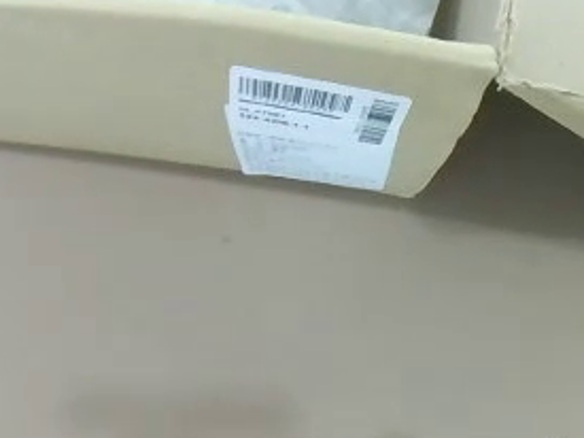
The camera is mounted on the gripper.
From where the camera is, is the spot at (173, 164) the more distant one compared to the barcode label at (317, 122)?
yep

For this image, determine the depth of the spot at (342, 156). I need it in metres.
about 0.25 metres

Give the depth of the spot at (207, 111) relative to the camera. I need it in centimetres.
about 23 centimetres

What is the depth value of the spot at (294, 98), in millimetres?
about 213 millimetres

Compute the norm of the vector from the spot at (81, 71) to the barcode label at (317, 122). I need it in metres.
about 0.07 metres

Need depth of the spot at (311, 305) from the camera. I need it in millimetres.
about 285 millimetres

